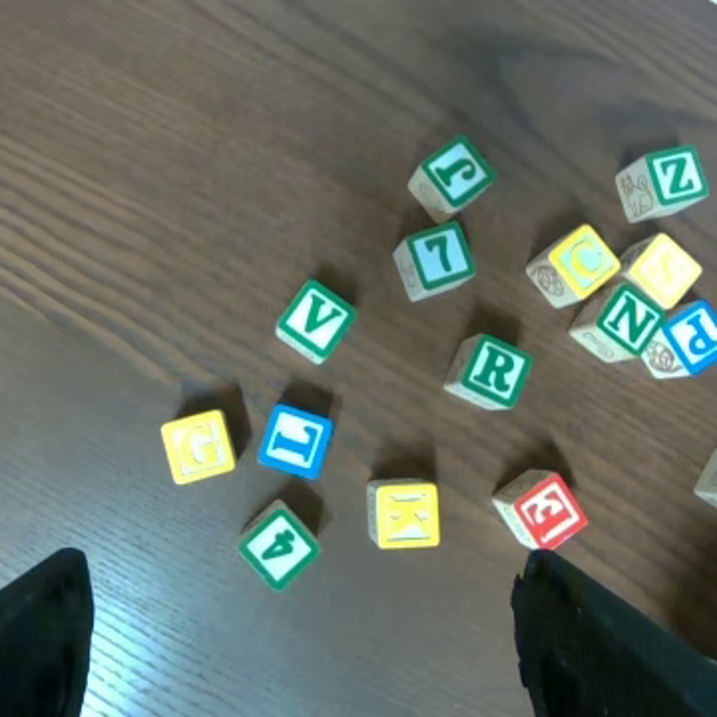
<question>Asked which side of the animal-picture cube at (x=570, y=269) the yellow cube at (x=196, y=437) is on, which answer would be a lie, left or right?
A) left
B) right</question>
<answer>B)</answer>
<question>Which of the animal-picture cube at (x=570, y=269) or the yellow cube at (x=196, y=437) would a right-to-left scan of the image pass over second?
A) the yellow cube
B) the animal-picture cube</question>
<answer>A)</answer>
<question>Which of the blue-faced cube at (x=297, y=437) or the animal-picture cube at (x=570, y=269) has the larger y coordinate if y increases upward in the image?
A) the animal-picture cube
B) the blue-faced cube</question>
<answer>A)</answer>
